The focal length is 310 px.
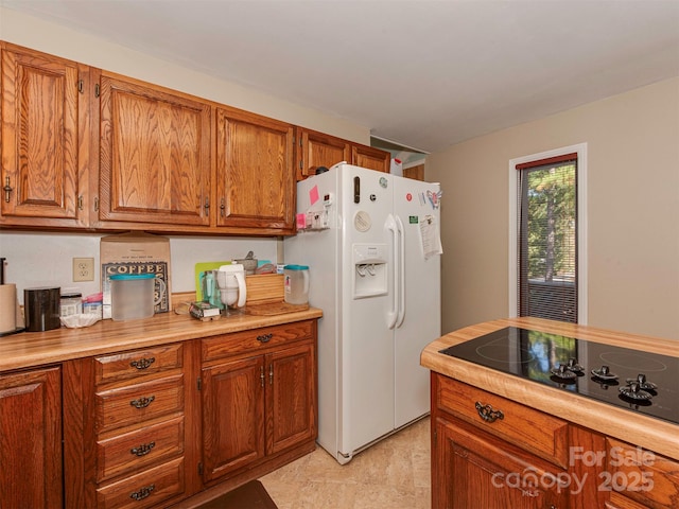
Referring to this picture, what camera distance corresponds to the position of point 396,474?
1865 mm

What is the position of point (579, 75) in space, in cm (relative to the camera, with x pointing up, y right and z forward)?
(117, 157, 205)

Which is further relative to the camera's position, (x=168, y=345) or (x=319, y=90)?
(x=319, y=90)

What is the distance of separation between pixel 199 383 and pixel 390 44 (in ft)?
6.76

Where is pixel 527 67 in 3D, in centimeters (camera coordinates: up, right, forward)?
(116, 117, 195)

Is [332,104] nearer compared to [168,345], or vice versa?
[168,345]

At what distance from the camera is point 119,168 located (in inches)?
63.3

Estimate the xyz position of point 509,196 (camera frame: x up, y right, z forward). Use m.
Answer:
(0.53, 1.56, 2.89)

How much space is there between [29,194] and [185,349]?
0.98 metres

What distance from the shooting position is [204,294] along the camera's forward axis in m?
2.07

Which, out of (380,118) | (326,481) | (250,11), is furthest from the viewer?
(380,118)

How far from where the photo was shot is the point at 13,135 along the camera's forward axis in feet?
4.46

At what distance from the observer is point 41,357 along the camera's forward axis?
3.98ft

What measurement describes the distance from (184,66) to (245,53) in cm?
44

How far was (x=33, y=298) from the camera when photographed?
1.49 metres

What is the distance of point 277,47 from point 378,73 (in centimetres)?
65

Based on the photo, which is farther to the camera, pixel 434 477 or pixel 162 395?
pixel 162 395

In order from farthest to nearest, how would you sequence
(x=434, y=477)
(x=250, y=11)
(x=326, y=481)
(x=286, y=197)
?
(x=286, y=197) → (x=326, y=481) → (x=250, y=11) → (x=434, y=477)

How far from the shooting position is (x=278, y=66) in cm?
193

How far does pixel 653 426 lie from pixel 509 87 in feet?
7.26

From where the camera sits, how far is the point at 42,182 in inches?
56.5

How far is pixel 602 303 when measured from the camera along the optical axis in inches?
93.4

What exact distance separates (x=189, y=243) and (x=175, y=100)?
0.88 m
